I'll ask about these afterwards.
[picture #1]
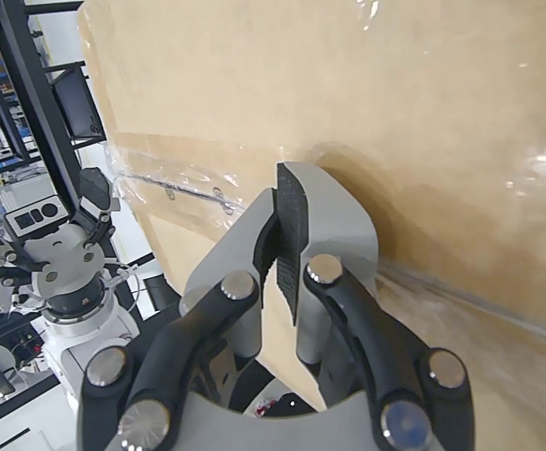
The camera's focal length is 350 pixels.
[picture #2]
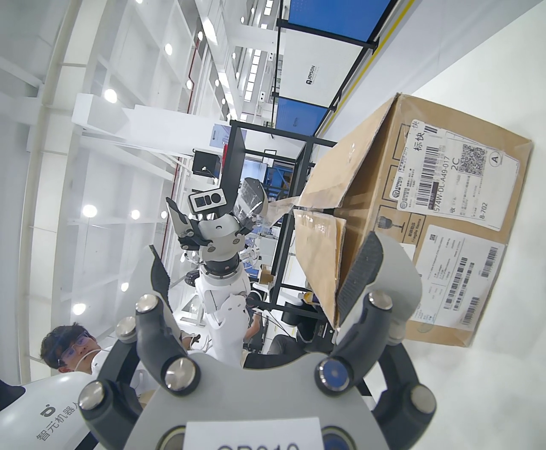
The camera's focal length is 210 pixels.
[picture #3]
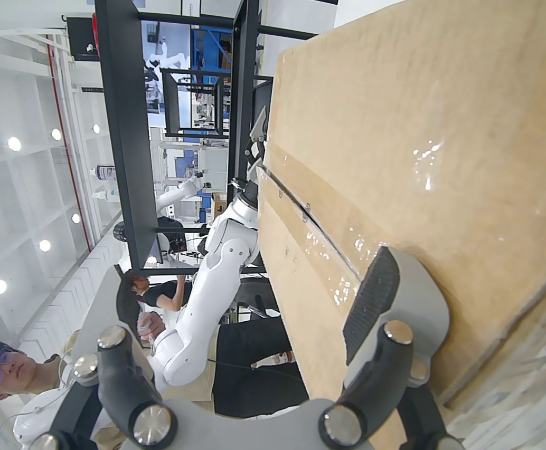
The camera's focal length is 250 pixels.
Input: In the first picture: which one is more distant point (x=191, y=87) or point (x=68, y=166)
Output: point (x=68, y=166)
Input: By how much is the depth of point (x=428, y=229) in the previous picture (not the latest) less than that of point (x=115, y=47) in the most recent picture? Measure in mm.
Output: 381 mm
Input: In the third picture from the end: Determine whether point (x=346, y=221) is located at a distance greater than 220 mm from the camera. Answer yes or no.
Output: no
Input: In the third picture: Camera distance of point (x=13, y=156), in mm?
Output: 3868 mm
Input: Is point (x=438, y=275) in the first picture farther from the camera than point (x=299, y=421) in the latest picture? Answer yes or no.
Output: yes
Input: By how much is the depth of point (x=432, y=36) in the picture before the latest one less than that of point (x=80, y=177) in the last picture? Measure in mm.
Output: 3574 mm
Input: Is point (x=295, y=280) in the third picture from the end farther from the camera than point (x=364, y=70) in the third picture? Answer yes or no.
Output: no
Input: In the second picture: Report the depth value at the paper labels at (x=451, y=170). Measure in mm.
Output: 192 mm
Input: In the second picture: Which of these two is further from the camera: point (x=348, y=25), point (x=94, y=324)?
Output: point (x=94, y=324)
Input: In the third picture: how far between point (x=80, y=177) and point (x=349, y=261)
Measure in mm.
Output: 6055 mm
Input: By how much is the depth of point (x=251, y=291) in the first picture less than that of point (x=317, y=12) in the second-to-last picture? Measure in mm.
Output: 1693 mm
